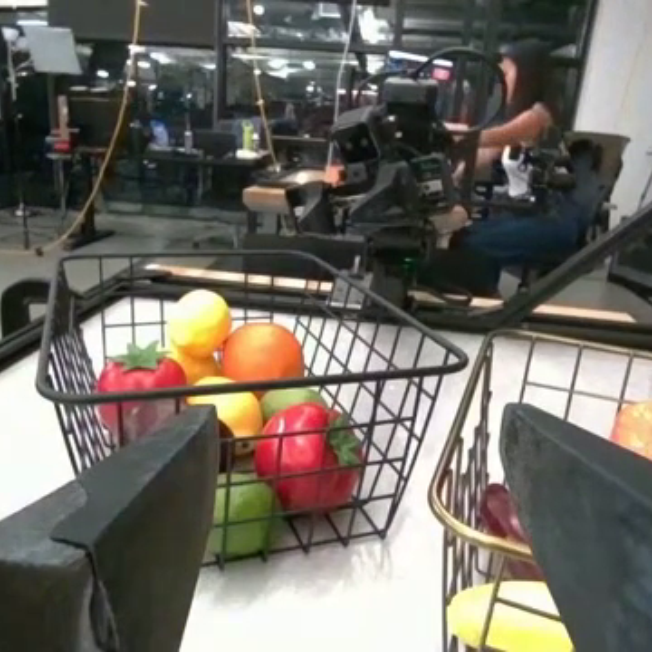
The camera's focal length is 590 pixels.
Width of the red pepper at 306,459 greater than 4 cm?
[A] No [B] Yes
[B]
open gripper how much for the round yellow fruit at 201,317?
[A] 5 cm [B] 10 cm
[A]
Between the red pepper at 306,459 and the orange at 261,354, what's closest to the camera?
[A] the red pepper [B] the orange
[A]
